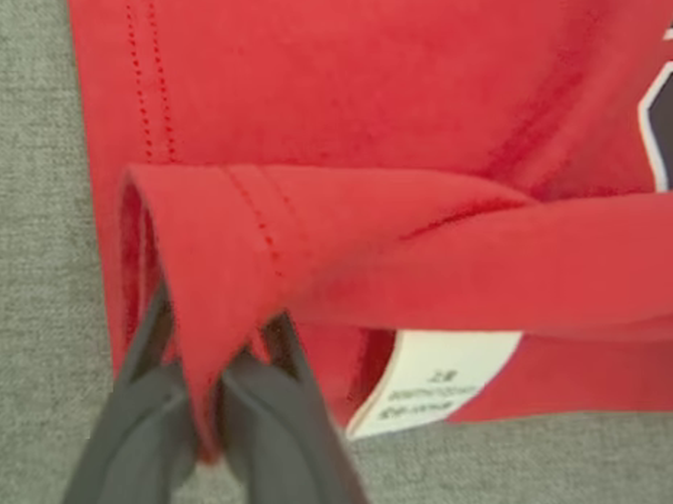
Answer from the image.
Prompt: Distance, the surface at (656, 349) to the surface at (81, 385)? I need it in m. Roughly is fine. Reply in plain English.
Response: Around 0.12 m, point to point.

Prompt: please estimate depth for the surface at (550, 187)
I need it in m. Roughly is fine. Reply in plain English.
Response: About 0.16 m from the camera.

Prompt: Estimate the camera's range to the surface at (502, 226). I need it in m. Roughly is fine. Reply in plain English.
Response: About 0.13 m.

